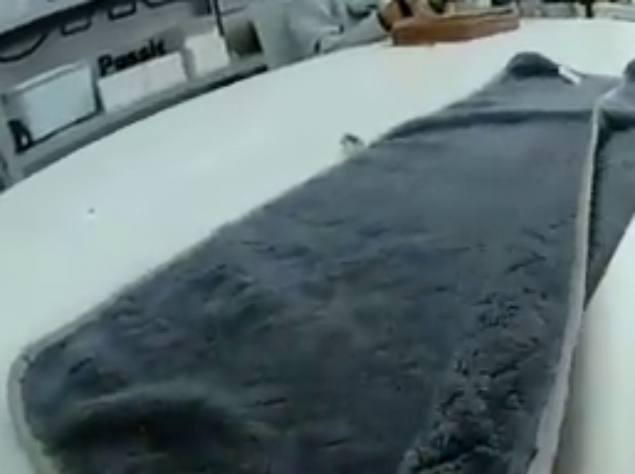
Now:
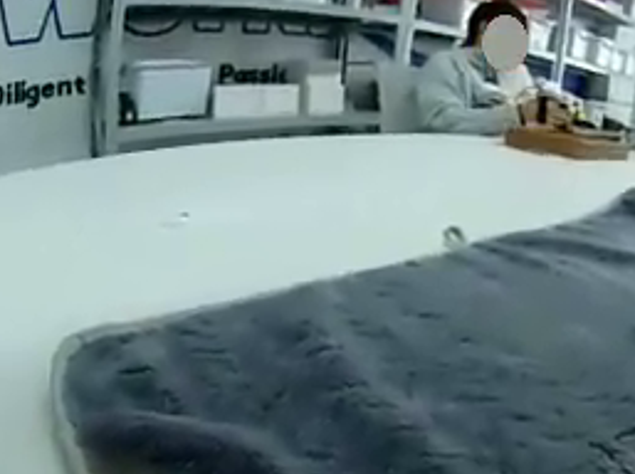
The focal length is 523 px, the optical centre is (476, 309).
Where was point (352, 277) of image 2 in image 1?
[258, 211]
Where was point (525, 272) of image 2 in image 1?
[424, 157]
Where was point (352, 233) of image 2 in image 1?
[252, 171]
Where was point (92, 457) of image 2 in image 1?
[61, 459]
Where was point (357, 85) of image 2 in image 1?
[235, 32]
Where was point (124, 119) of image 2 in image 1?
[21, 145]
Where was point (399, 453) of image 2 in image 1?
[330, 357]
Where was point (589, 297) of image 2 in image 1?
[491, 163]
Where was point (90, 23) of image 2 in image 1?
out of view
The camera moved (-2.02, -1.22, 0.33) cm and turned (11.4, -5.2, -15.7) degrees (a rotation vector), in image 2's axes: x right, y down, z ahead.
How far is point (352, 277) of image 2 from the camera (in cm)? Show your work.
In image 1: (258, 211)
Lens distortion: too large to triangulate
Depth ≈ 37.2 cm
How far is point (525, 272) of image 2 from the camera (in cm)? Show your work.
In image 1: (424, 157)
Lens distortion: small
Without the rotation = (424, 157) rotated by (-11.4, 5.2, 15.7) degrees = (500, 262)
Parallax in x = 500 - 525 = -25 px
Pixels from centre = 500 - 476 = 24 px
Depth = (focal length × move right - pixels from centre × move ahead) / parallax = (523 × (-2.02) - 24 × 0.33) / (-25) = (-1056.46 - 7.92) / (-25) = -1064.38 / (-25) = 42.6 cm
